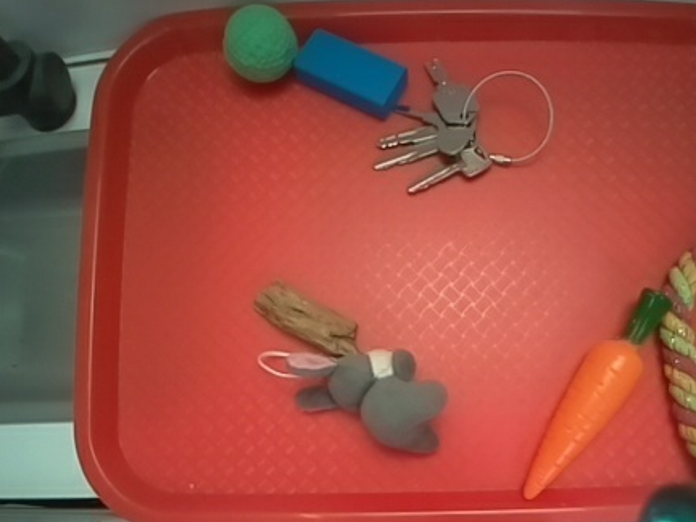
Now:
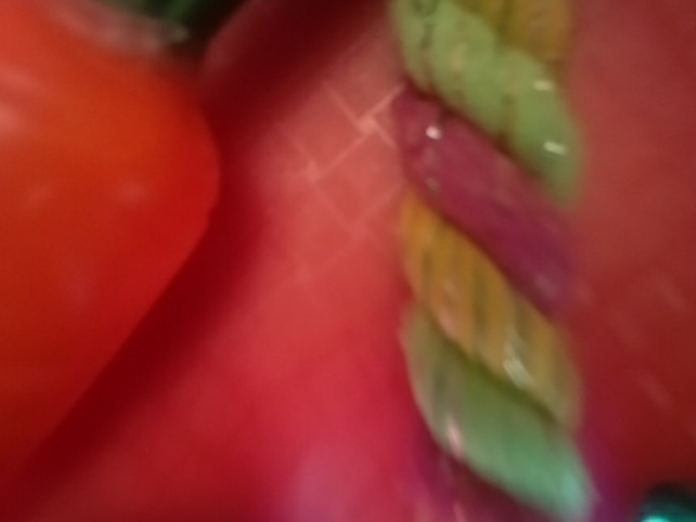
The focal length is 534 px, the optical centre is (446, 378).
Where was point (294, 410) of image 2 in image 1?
[642, 412]
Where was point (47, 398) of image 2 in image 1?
[617, 408]
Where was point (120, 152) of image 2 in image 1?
[636, 365]
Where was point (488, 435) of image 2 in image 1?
[693, 403]
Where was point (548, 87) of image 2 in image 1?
[691, 346]
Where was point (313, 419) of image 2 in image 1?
[646, 414]
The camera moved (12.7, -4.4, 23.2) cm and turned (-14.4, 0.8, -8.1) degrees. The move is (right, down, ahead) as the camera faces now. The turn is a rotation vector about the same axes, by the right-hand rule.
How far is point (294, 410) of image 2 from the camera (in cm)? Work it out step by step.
Match in image 1: (642, 412)
Lens distortion: small
With the camera's turn undone = (642, 412) rotated by (14.4, -0.8, 8.1) degrees = (638, 304)
Parallax in x = 638 - 294 = 344 px
Pixels from centre = 638 - 446 = 192 px
Depth = (focal length · move right - pixels from centre · move ahead) / parallax = (534 · 12.7 - 192 · 23.2) / 344 = (6781.8 - 4454.4) / 344 = 2327.4 / 344 = 6.8 cm
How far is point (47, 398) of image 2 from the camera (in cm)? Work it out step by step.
Match in image 1: (617, 408)
Lens distortion: too large to triangulate
Depth ≈ 4.8 cm
